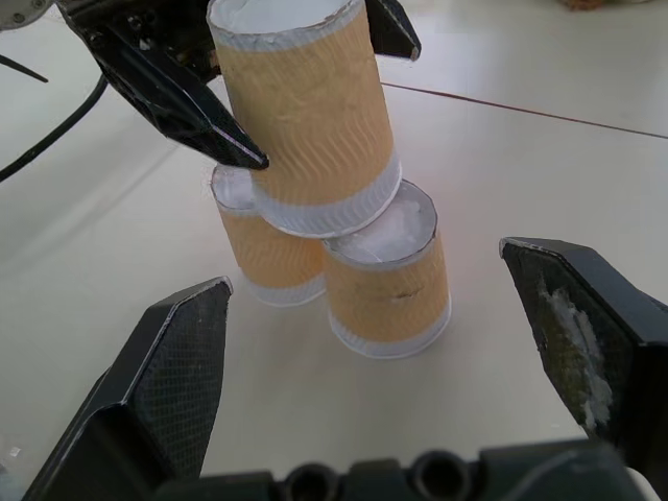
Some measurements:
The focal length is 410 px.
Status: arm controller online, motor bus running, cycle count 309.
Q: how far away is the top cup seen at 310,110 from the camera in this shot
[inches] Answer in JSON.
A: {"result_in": 5.3}
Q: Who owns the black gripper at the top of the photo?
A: I can't tell from the photo who owns the gripper.
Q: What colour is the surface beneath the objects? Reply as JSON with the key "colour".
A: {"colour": "white"}
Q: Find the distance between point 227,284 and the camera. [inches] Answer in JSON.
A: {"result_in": 4.3}
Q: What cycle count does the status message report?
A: The status message reports a cycle count of 309.
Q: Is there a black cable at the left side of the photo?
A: Yes, there is.
